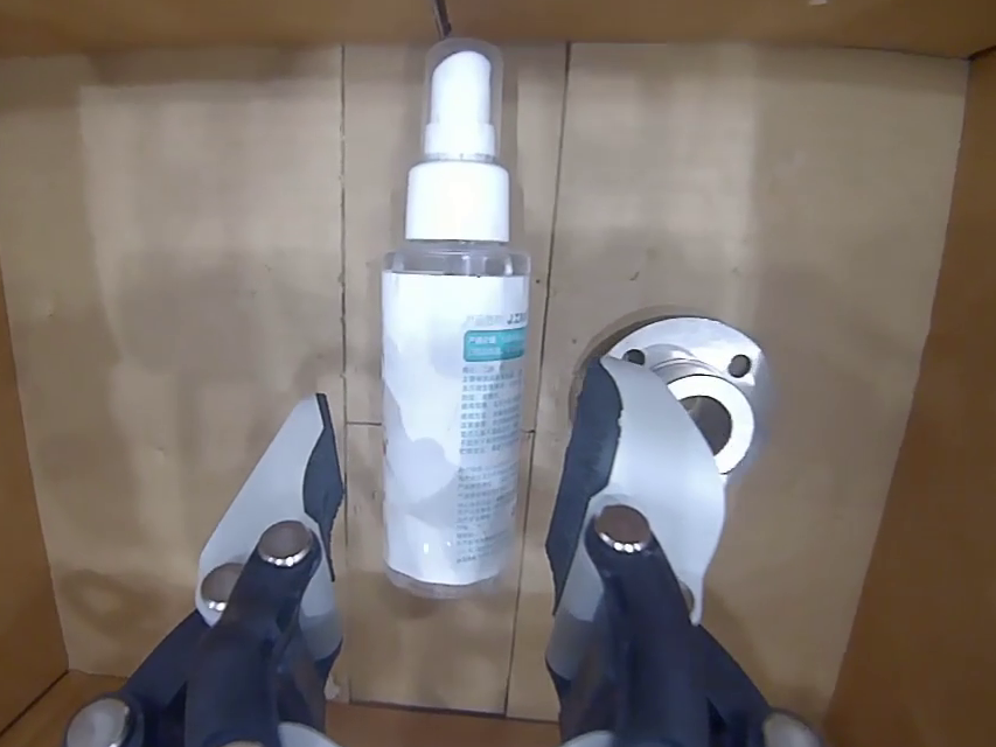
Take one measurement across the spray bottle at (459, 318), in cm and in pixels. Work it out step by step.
Actual span ≈ 3.6 cm
Opposite edges: (382, 318), (527, 318)
Apparent span = 527 - 382 = 145 px
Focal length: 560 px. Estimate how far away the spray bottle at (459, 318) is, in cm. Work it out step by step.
Depth = focal length · actual span / apparent span = 560 · 3.6 / 145 = 13.9 cm
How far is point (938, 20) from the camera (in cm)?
12.0
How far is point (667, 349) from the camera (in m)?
0.157
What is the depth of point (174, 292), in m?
0.175
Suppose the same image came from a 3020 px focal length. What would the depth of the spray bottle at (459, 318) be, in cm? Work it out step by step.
Depth = focal length · actual span / apparent span = 3020 · 3.6 / 145 = 75.0 cm
